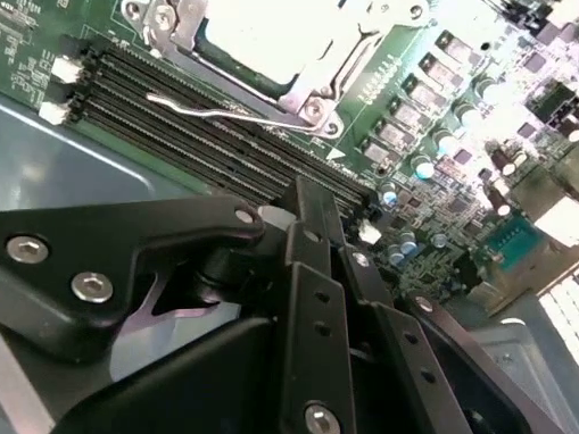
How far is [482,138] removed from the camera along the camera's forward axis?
8.10 inches

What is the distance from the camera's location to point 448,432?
73 mm

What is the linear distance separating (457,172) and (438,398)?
0.154m

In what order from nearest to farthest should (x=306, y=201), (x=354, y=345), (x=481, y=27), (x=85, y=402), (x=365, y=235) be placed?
1. (x=85, y=402)
2. (x=354, y=345)
3. (x=306, y=201)
4. (x=481, y=27)
5. (x=365, y=235)

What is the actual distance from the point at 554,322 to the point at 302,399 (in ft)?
0.570

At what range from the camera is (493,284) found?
0.224m

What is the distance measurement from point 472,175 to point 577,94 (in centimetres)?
5.2

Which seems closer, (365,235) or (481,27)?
(481,27)

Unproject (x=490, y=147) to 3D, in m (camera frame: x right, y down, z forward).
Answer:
(0.091, -0.032, 0.208)

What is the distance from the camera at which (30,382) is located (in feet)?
0.212

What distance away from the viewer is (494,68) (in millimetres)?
189

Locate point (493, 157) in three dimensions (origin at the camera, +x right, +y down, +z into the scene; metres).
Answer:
(0.093, -0.027, 0.209)

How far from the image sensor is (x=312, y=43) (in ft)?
0.584

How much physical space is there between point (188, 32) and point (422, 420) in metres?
0.159

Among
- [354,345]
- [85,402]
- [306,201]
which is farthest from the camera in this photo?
[306,201]

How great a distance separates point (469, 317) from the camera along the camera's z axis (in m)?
0.237

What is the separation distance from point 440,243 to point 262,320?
169 millimetres

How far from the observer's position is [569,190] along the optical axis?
0.648ft

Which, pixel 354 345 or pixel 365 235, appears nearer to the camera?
pixel 354 345

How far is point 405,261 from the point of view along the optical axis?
0.247 m

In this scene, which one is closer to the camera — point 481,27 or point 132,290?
point 132,290

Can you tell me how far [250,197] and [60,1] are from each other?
114 mm

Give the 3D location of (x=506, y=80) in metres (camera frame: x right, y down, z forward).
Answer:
(0.090, -0.057, 0.192)
